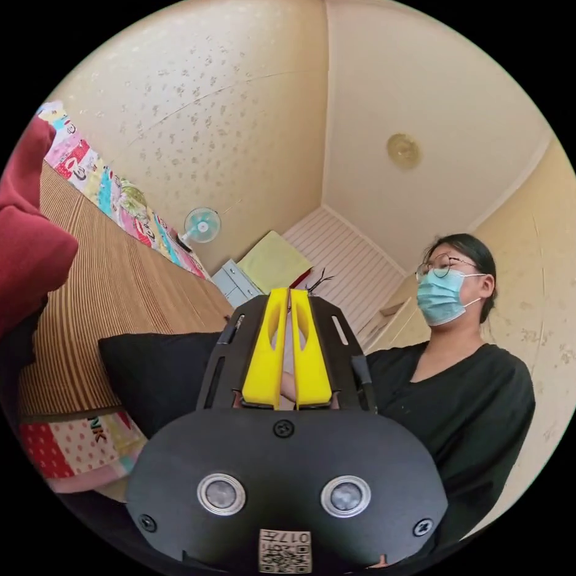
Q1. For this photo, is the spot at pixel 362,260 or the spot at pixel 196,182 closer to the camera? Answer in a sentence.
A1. Between the spot at pixel 362,260 and the spot at pixel 196,182, the one more in the foreground is the spot at pixel 196,182.

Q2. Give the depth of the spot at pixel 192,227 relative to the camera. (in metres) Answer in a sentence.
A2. The estimated depth of the spot at pixel 192,227 from the camera is 1.78 meters.

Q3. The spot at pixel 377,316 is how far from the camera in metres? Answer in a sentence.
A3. The estimated depth of the spot at pixel 377,316 from the camera is 3.22 meters.

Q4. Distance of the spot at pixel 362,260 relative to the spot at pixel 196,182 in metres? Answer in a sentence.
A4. The distance of the spot at pixel 196,182 from the spot at pixel 362,260 is about 3.35 meters.

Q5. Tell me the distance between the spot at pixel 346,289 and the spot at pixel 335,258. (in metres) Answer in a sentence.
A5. Measured point to point, the spot at pixel 346,289 and the spot at pixel 335,258 are 0.69 meters apart.

